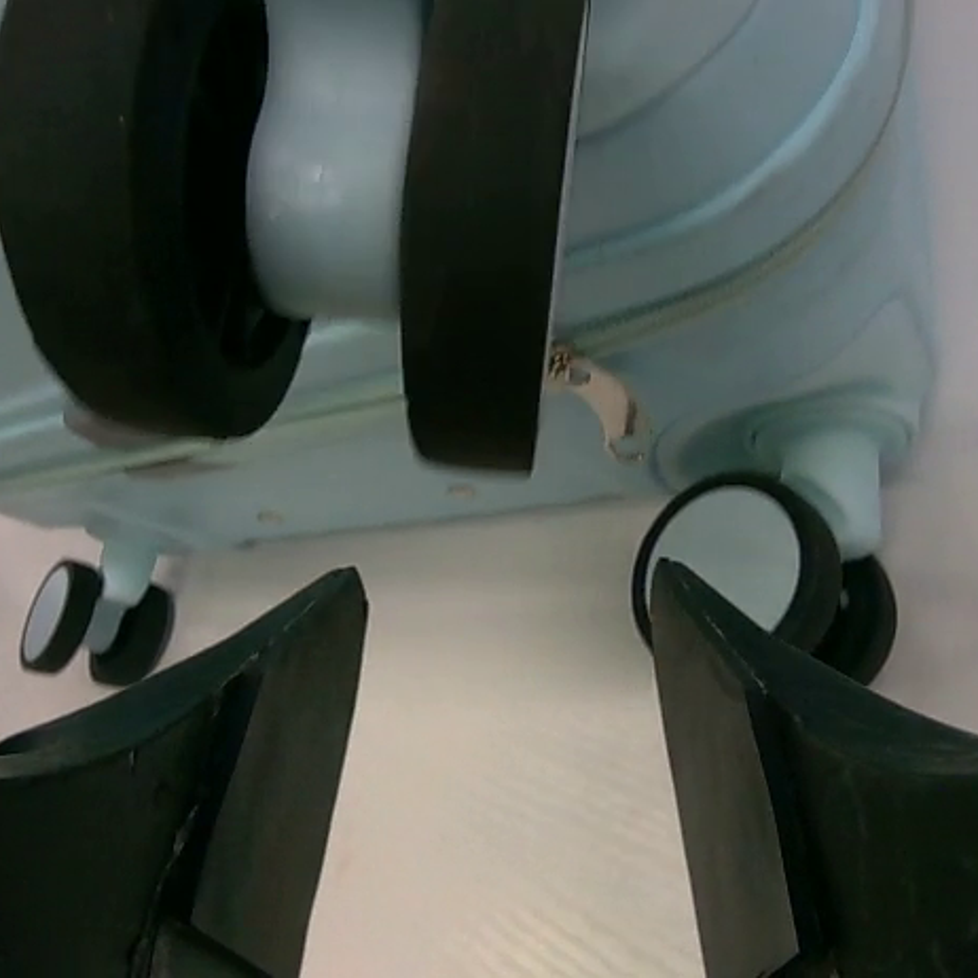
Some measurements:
If a person looks straight into the lens, is the double wheel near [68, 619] on their right side relative to the luggage?
Options: yes | no
Answer: yes
Would a hand coming straight in from the left edge of the frame pass the double wheel's horizontal position before reaching the luggage's?
Options: yes | no
Answer: yes
Which of the double wheel or the luggage would a wiper moving downward from the image's top border reach sooner?
Options: the double wheel | the luggage
Answer: the luggage
If the items were listed from top to bottom as they appear in the image, would the double wheel come after the luggage?
Options: yes | no
Answer: yes
